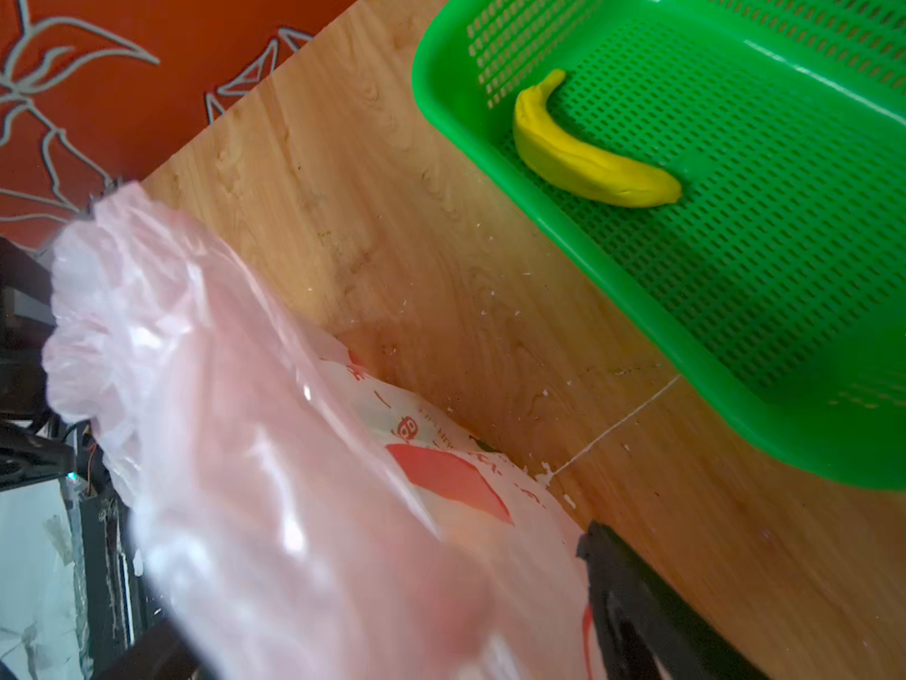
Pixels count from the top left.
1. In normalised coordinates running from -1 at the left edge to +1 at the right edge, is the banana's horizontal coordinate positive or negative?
positive
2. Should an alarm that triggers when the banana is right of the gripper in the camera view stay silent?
no
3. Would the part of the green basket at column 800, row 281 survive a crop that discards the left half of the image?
yes
